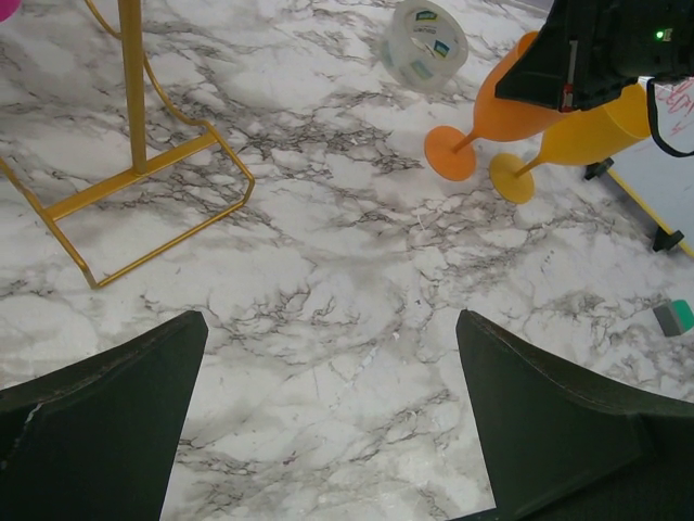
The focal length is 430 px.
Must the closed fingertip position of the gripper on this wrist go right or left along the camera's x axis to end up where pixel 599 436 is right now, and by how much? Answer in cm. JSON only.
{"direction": "right", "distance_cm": 4.6}

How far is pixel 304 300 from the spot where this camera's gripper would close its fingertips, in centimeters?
26.3

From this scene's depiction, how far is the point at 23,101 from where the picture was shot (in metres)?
0.36

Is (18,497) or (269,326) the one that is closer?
(18,497)

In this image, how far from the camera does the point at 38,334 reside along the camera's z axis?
0.32m

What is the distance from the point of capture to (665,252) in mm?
654

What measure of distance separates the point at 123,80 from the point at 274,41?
17.5 centimetres

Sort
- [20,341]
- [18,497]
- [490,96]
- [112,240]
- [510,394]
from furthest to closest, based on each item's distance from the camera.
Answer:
[490,96] → [112,240] → [20,341] → [510,394] → [18,497]

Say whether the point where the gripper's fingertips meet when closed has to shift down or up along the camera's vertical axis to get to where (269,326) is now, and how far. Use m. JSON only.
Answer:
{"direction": "down", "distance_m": 0.036}

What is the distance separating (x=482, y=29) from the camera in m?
0.65

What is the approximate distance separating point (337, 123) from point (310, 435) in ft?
1.09

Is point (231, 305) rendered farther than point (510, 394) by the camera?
Yes

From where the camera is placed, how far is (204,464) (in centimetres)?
33.7

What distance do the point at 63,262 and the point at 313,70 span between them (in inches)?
13.14

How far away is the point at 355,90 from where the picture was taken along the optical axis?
51.1cm

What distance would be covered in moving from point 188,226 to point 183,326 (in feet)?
0.92

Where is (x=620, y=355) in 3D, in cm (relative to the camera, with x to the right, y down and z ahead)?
(35.4, 11.7, 55.1)

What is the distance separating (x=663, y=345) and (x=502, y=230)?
29.6 centimetres

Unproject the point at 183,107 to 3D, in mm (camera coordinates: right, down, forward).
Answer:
(-166, -157, 420)

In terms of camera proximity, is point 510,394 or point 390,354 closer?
point 510,394

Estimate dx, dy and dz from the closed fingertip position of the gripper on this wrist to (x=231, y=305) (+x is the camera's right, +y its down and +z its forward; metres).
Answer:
(-0.100, 0.017, 0.232)

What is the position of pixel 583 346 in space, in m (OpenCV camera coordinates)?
(0.293, 0.102, 0.530)

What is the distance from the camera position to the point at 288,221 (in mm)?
427

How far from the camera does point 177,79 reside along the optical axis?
42.6 cm

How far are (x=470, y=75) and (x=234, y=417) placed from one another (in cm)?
53.9

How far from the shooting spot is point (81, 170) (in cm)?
36.6

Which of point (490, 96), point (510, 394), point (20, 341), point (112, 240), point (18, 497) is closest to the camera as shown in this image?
point (18, 497)
